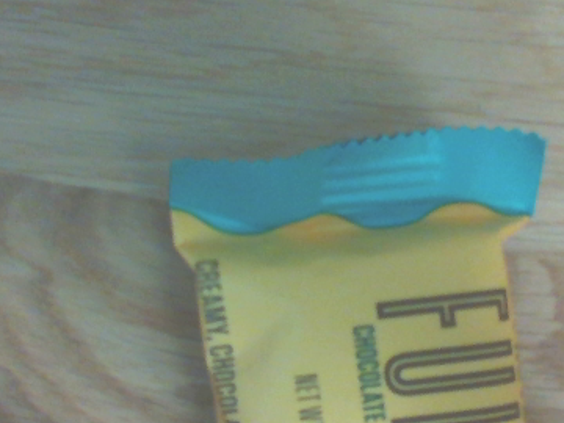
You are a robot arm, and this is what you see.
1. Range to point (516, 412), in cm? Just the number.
14.1
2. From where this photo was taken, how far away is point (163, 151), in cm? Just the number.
15.5
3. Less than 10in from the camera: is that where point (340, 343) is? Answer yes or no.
Yes
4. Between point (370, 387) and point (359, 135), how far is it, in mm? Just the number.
45
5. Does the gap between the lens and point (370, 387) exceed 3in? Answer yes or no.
Yes
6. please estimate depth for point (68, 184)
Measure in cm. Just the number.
15.2
